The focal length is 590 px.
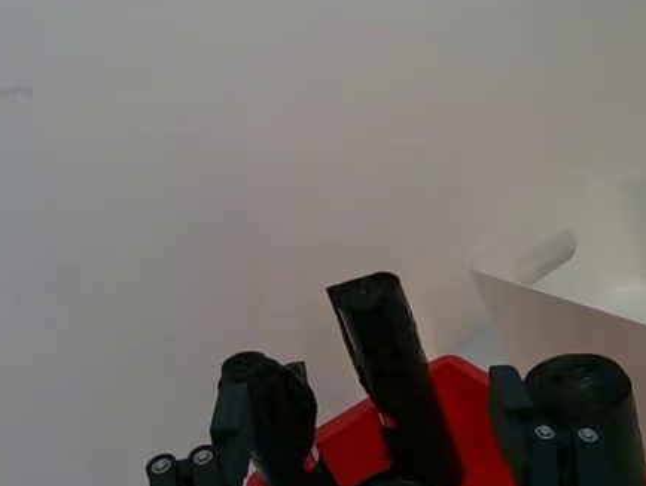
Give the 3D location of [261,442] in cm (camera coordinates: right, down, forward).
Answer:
(-3.6, 11.6, 35.3)

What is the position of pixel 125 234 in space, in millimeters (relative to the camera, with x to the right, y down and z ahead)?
(-144, -7, 435)

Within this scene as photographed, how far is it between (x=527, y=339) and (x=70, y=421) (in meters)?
0.345

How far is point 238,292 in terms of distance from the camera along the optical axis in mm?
480

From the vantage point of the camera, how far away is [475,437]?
0.443 metres

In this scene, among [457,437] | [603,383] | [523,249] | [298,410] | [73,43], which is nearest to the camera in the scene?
[603,383]

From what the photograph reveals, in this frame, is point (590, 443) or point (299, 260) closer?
point (590, 443)

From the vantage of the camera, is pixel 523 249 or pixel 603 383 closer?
pixel 603 383

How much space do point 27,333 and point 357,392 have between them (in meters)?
0.281

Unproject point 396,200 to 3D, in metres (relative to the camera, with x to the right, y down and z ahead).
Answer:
(0.067, -0.039, 0.529)

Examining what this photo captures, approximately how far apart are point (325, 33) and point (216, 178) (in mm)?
149

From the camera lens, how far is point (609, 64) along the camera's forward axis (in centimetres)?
61.6

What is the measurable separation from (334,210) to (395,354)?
0.538ft

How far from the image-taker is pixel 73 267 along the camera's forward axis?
42.3cm

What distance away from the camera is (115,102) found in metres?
0.416

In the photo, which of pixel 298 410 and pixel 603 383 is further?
pixel 298 410

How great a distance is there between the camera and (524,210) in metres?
0.600

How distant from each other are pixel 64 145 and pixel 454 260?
35.8cm

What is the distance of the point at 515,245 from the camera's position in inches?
20.36

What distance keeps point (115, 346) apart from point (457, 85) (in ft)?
1.211

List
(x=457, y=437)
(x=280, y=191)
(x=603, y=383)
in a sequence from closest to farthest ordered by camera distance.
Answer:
(x=603, y=383) → (x=457, y=437) → (x=280, y=191)

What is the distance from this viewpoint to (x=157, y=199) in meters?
0.440

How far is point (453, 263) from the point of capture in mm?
570
